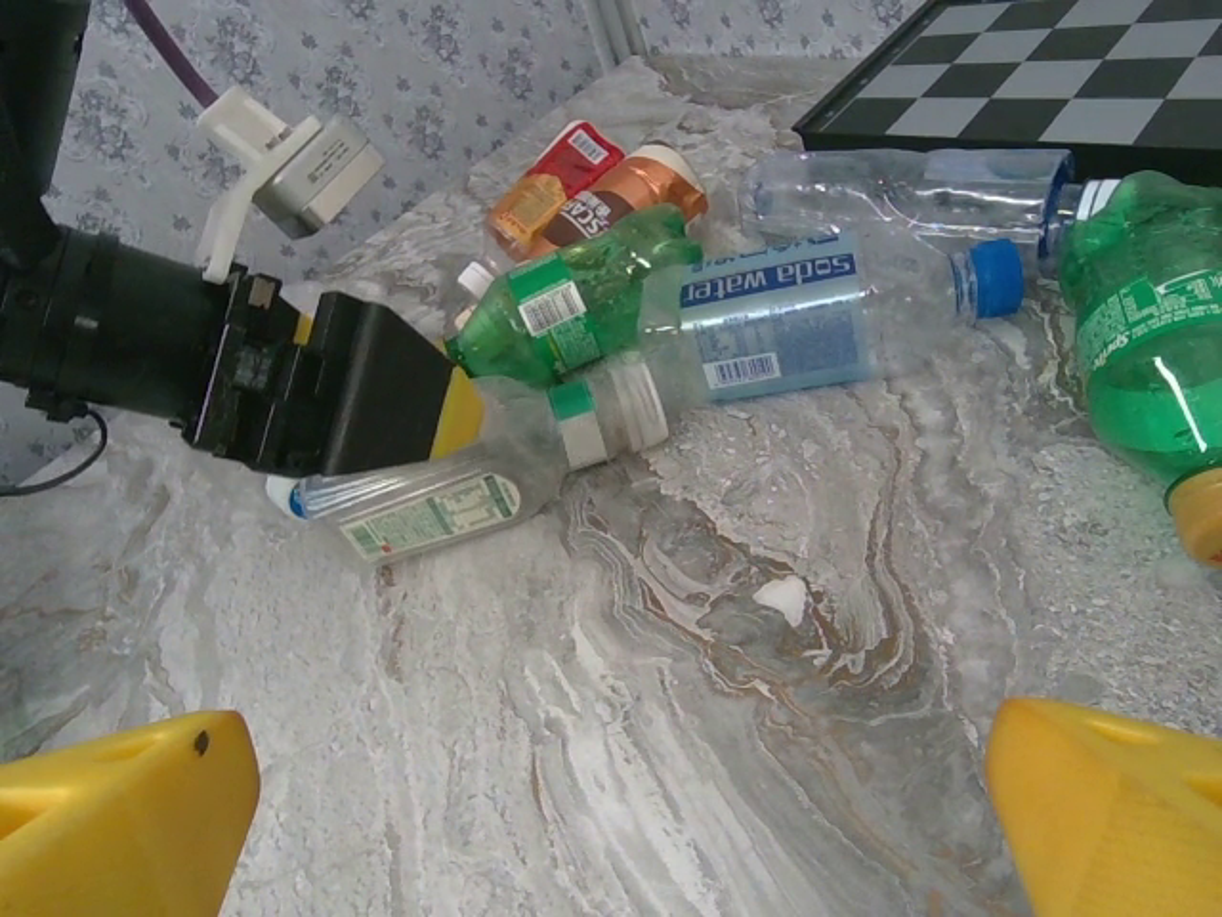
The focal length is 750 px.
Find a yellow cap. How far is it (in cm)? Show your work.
Pixel: (1194, 505)
Edge pixels: (1195, 474), (1195, 558)
Span in pixels = 558 - 474 = 84 px
True span ≈ 2.5 cm
Distance = focal length · true span / span in pixels = 750 · 2.5 / 84 = 22.3 cm
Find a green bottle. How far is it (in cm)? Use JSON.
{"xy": [558, 314], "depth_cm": 37.9}
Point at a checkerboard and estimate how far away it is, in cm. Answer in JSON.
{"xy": [1114, 81], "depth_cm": 36.6}
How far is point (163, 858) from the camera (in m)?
0.076
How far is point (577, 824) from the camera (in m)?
0.248
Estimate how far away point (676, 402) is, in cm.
35.4
